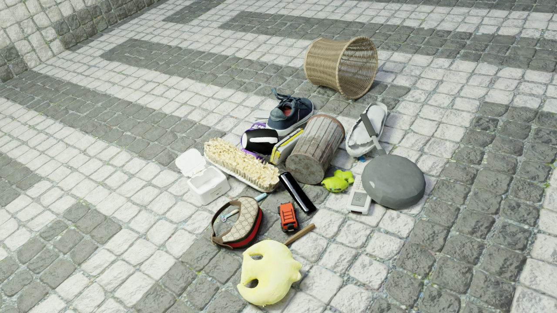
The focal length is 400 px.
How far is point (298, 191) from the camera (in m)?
1.146
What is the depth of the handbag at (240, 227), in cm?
111.0
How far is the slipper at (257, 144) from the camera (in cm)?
134.9
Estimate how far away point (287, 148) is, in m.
1.252
